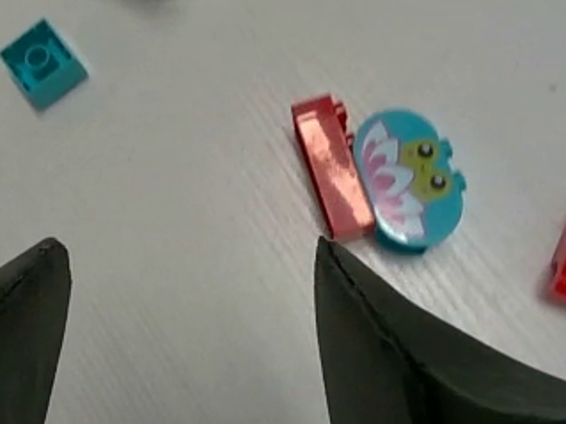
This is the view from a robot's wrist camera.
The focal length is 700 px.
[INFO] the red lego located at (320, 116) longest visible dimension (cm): 7
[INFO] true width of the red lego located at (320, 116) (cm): 2
